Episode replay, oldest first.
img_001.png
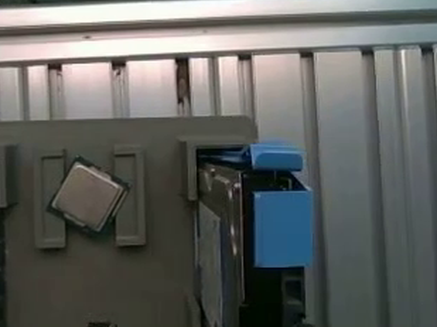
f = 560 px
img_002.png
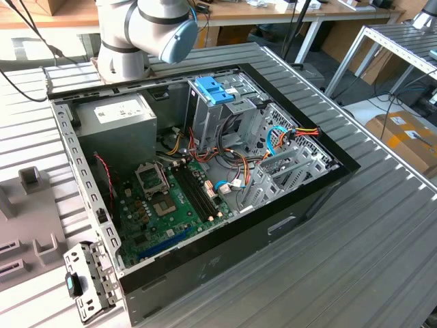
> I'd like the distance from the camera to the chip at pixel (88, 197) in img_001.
12.9 inches.
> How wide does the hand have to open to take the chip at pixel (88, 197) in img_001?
1.5 inches.
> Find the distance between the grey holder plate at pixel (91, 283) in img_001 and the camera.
13.3 inches.
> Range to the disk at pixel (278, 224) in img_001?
7.6 inches.
